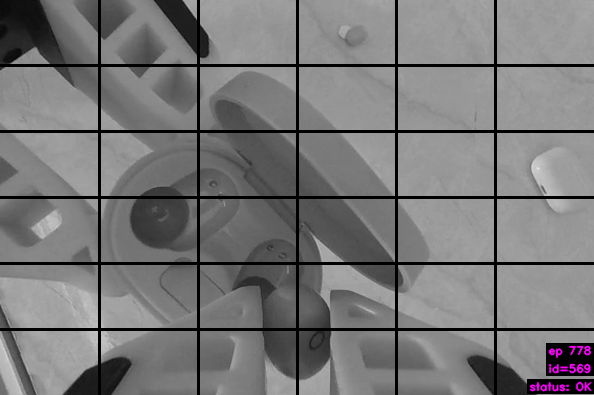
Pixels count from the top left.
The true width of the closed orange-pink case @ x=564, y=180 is 4.6 cm.
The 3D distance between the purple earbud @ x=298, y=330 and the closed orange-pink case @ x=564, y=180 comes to 39.1 cm.
